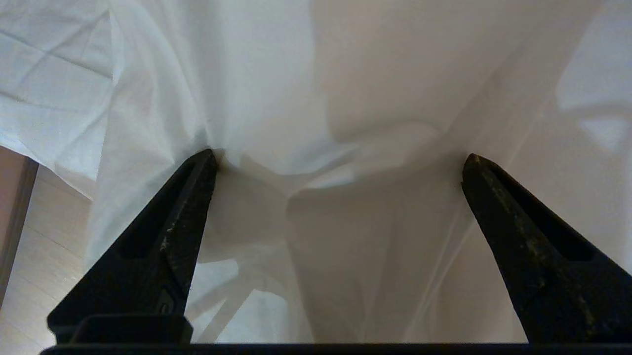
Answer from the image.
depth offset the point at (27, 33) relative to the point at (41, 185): -0.9 m
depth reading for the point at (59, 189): 1.3 m
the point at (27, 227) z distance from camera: 1.3 m
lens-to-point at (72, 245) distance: 1.2 m
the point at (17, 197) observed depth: 1.3 m
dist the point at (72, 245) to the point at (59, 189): 0.2 m
